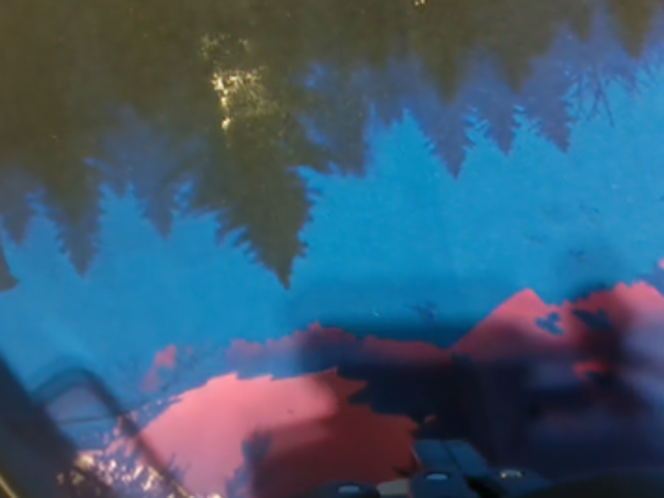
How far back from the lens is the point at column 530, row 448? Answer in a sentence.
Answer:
The depth of the point at column 530, row 448 is 38.5 centimeters.
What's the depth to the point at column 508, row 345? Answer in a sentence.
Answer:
Relative to the camera, the point at column 508, row 345 sits at a depth of 38.2 centimeters.
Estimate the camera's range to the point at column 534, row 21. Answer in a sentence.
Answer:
The camera sees the point at column 534, row 21 at a depth of 37.4 centimeters.
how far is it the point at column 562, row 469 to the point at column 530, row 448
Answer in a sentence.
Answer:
A straight line from the point at column 562, row 469 to the point at column 530, row 448 would be 1.8 centimeters long.
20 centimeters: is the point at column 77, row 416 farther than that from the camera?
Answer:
yes
